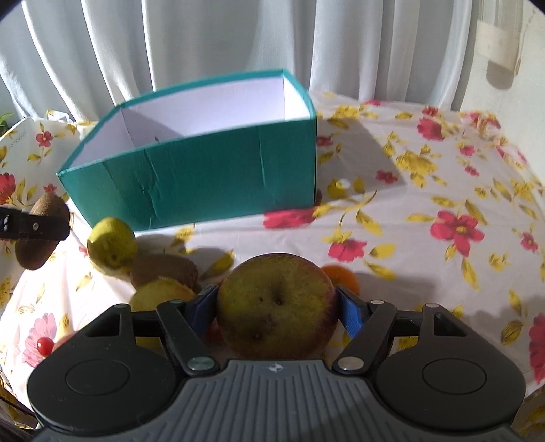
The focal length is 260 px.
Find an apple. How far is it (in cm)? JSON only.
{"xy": [277, 303], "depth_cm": 11.1}
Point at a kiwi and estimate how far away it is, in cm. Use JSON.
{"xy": [148, 266], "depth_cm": 20.3}
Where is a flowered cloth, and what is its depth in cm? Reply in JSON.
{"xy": [430, 206], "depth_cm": 27.6}
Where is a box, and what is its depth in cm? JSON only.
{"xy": [228, 146], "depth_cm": 21.3}
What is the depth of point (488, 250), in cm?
22.4
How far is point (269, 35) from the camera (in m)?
0.400
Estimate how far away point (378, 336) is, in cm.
6.8
